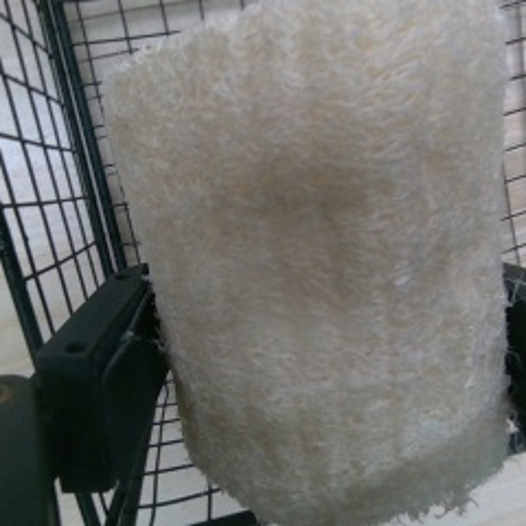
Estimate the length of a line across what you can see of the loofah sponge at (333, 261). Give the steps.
Real size ~ 5.2 cm
Edges: (153, 263), (499, 261)
Size in pixels = sqrt((499 - 153)**2 + (263 - 261)**2) = 346 px
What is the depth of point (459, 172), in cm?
6.2
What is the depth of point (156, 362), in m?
0.087
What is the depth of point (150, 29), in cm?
15.6
